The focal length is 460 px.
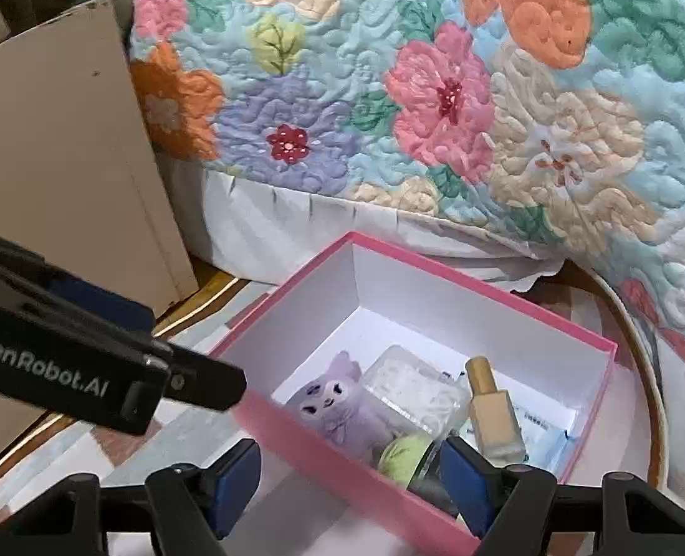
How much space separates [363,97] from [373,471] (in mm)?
355

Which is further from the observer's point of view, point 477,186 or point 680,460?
point 477,186

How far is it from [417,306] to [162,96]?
37.5 centimetres

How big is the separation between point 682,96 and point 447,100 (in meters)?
0.229

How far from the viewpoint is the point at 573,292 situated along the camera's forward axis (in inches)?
17.36

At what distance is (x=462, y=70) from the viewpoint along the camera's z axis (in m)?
0.360

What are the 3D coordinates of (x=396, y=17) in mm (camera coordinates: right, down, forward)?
(51, -260, 404)

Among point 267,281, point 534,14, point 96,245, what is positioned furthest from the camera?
point 267,281

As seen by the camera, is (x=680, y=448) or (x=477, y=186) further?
(x=477, y=186)

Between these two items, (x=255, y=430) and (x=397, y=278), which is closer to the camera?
(x=255, y=430)

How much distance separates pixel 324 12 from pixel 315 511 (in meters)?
0.467

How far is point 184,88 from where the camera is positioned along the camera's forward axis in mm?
468

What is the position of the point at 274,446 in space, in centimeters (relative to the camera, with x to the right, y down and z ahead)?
(-6.1, 14.7, 38.7)

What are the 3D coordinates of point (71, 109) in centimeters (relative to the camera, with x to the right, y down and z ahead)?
(-25.5, -17.0, 36.8)

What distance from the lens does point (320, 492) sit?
0.372 meters

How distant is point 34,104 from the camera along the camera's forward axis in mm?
336

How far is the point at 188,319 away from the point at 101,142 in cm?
24.2

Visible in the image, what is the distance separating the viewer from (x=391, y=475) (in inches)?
12.37

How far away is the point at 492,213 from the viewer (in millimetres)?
411

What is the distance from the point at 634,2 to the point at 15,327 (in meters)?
0.306

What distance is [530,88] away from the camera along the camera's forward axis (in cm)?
28.1

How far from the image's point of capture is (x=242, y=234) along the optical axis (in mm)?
560

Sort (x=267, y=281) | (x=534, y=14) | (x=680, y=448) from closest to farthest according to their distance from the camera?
1. (x=534, y=14)
2. (x=680, y=448)
3. (x=267, y=281)
